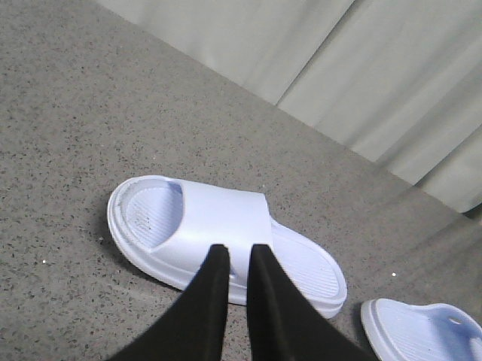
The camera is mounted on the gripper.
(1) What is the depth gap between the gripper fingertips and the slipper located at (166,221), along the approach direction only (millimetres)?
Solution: around 167 millimetres
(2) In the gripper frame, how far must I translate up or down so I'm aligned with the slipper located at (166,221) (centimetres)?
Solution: 7.5 centimetres down
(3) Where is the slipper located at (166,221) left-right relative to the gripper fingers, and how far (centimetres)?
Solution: 5.7 centimetres left
